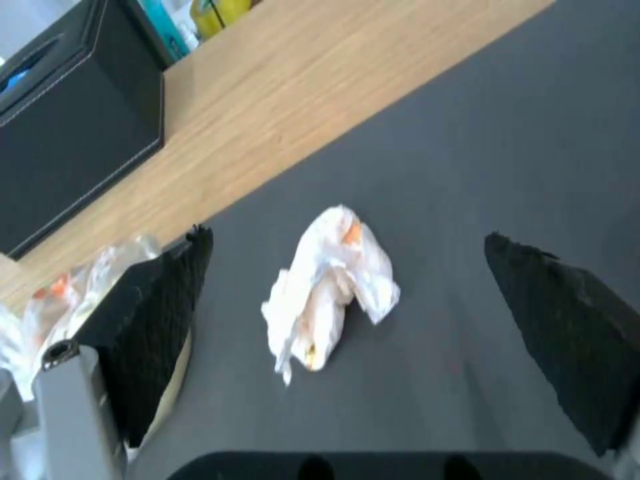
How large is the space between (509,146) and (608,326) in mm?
149

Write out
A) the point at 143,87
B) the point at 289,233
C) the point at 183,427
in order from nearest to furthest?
1. the point at 183,427
2. the point at 289,233
3. the point at 143,87

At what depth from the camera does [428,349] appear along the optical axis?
0.166 metres

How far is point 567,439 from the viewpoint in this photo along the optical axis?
0.133 m

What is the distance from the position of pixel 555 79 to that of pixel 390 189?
0.118m

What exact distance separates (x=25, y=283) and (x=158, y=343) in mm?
363

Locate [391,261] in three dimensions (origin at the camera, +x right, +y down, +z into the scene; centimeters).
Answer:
(4.1, 1.0, 19.3)

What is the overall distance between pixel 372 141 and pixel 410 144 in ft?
0.093

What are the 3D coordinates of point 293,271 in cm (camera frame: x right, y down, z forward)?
(-1.6, 1.3, 17.7)

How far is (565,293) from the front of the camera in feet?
0.271

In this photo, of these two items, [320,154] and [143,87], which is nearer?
[320,154]

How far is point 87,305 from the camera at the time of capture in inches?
7.42

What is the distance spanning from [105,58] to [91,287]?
0.622 feet

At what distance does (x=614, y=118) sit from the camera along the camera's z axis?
0.604ft

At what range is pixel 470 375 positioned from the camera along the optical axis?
154mm

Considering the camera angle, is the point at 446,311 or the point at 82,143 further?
the point at 82,143

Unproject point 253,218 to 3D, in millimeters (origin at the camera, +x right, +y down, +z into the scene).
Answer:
(-53, -12, 250)

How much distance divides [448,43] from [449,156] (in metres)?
0.094

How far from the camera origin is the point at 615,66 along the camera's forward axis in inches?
7.79

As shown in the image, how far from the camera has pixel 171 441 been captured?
19.4 centimetres

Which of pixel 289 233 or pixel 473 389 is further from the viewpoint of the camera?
pixel 289 233

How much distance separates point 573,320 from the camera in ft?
0.265

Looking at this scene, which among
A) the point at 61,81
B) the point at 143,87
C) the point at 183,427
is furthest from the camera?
the point at 143,87
